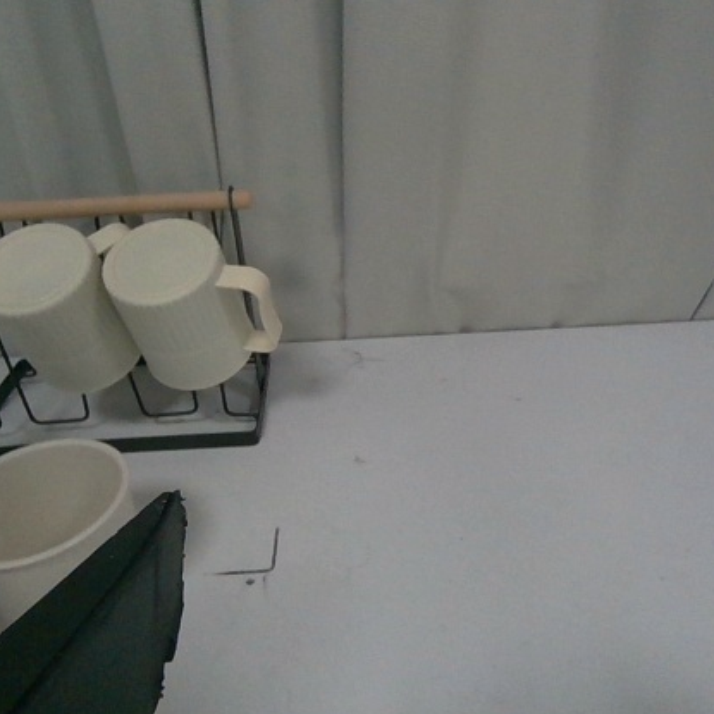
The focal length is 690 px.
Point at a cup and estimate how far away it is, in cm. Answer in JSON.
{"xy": [176, 291], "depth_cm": 41.4}
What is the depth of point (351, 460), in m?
0.502
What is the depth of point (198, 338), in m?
0.445
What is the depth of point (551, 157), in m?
0.541
